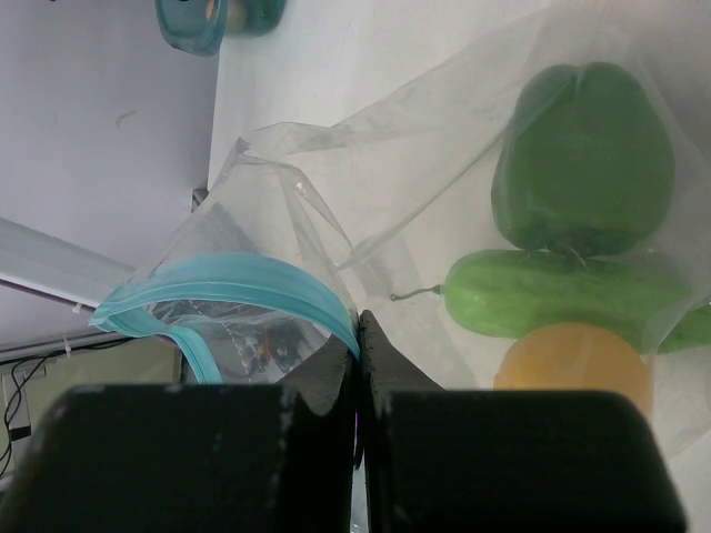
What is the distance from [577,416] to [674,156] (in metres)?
0.239

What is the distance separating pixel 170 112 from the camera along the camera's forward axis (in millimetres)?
696

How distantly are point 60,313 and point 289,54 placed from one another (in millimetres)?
650

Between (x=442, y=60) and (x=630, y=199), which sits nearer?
(x=630, y=199)

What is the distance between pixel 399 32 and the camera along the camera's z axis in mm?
356

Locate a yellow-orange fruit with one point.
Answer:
[572, 361]

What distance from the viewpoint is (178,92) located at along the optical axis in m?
0.686

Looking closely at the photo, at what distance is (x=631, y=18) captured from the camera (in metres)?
0.224

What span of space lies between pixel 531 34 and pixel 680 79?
9.3cm

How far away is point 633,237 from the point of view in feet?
0.748

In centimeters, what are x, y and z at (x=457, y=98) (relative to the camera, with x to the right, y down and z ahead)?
(8.1, -12.1, 32.1)

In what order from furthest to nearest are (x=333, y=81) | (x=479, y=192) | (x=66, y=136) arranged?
(x=66, y=136) → (x=333, y=81) → (x=479, y=192)

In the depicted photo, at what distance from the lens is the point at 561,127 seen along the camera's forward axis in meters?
0.241

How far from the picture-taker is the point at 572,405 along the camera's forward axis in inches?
1.43

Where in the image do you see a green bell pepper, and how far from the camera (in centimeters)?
(583, 156), 23.4 centimeters

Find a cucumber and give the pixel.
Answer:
(556, 294)

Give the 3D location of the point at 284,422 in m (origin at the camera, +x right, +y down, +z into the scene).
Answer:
(-0.005, 0.014, 0.036)

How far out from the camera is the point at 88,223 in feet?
2.341

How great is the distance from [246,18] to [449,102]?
0.946ft

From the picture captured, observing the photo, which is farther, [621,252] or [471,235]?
[471,235]
